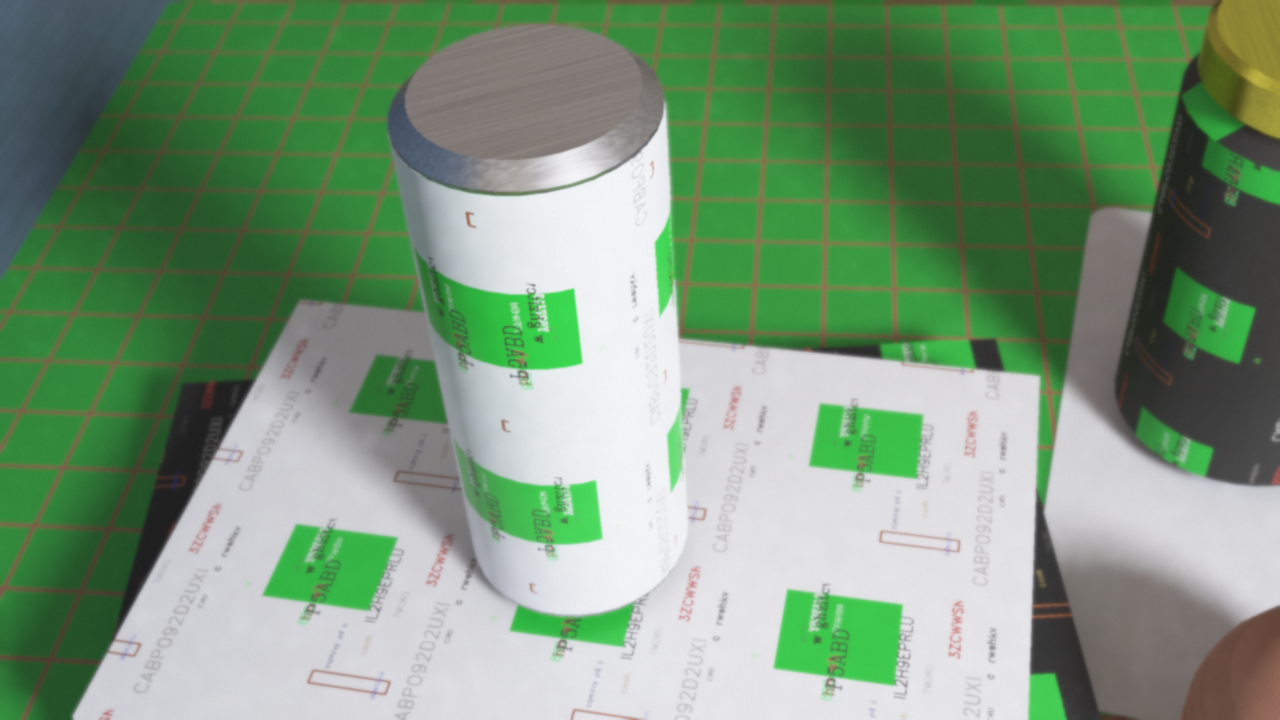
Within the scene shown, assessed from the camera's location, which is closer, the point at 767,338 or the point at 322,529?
the point at 322,529

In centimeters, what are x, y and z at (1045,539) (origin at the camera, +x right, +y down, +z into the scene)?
(10.7, 4.7, 40.3)

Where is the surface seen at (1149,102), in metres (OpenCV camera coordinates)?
(0.192, -0.097, 0.577)

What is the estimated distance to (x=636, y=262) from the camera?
0.29m

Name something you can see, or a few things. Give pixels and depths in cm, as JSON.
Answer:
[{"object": "can", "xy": [551, 307], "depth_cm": 29.2}]

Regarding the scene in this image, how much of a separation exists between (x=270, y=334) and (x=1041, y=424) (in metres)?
0.25

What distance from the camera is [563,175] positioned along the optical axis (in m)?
0.27

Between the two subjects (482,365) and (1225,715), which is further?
(1225,715)

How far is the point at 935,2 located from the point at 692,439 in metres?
1.63

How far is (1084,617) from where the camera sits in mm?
410

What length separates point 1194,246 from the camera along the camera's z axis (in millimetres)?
393

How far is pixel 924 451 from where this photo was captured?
397 millimetres

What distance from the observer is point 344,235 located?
0.55 m

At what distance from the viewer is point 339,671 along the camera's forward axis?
0.36m

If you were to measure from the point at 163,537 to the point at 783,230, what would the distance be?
0.767ft

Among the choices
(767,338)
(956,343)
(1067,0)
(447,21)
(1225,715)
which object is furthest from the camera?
(1067,0)

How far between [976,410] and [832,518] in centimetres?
5.4

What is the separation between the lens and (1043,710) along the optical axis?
0.37m
